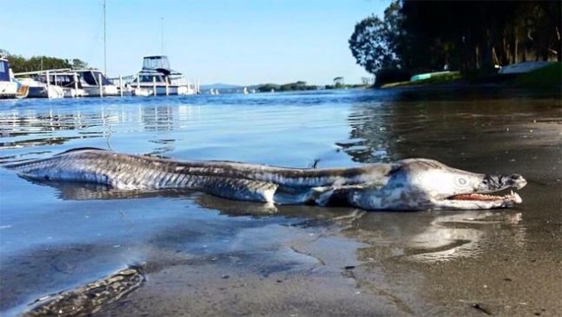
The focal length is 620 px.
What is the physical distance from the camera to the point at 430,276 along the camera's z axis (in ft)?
9.67

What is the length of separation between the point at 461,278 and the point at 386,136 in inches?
279

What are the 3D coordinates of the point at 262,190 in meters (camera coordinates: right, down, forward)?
(-0.15, 0.26, 5.08)

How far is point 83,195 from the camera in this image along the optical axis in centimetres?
542

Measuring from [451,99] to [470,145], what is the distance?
49.8ft

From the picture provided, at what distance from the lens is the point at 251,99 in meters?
38.7

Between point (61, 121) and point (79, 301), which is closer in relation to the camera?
point (79, 301)

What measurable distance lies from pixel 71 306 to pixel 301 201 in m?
2.55

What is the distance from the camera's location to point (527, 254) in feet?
10.9

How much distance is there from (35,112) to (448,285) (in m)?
24.6

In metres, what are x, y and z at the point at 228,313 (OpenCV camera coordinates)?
(-0.21, 0.62, 2.50)

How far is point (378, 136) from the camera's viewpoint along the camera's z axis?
10.1 metres

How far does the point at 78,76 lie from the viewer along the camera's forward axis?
241 feet

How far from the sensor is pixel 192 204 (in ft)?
16.4

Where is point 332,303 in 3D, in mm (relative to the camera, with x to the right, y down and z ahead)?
(216, 603, 2602)

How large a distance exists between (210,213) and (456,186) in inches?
72.5

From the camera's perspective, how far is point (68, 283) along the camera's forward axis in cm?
291

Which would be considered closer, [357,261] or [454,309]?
[454,309]

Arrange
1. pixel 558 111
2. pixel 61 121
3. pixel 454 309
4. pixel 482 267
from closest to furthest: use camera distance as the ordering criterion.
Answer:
pixel 454 309, pixel 482 267, pixel 558 111, pixel 61 121

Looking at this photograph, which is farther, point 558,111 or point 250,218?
point 558,111

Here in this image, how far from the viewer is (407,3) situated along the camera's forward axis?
50.5 meters

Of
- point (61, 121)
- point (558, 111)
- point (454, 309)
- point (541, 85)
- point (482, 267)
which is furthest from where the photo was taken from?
point (541, 85)

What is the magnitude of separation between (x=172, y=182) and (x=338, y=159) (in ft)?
7.69
